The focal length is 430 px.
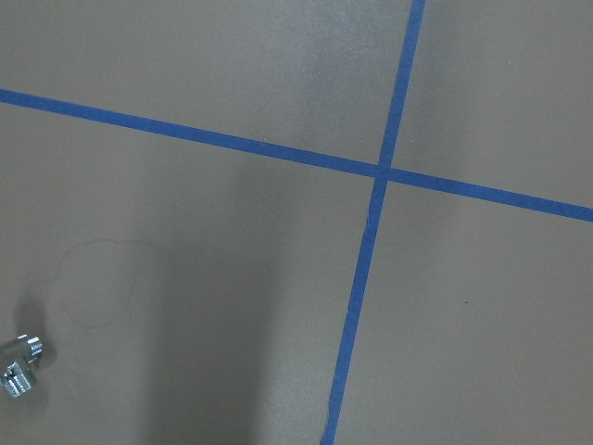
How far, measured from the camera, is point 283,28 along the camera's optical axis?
33.2cm

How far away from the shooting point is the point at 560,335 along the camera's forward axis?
0.32 m

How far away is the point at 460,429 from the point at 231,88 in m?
0.31

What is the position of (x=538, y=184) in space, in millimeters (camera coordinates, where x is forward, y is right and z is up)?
(325, 184, 27)

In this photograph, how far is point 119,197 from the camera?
33.0 centimetres

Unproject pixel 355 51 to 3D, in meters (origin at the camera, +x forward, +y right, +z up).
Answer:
(0.330, 0.045, 0.131)

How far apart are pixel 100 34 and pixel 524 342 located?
0.40 metres

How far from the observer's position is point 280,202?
0.33 meters

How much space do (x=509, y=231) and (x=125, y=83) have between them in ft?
1.04

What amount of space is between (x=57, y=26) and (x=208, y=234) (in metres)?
0.20

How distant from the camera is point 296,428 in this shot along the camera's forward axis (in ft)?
1.06

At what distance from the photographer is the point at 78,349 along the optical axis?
0.33m

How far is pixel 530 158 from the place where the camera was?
32.6 cm

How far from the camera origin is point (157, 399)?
32.6cm

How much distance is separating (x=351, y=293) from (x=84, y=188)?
0.22 m

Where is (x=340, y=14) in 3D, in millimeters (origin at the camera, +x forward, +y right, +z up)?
(331, 34, 160)

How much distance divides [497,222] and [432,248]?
0.175 ft

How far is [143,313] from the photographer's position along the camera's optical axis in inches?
12.89
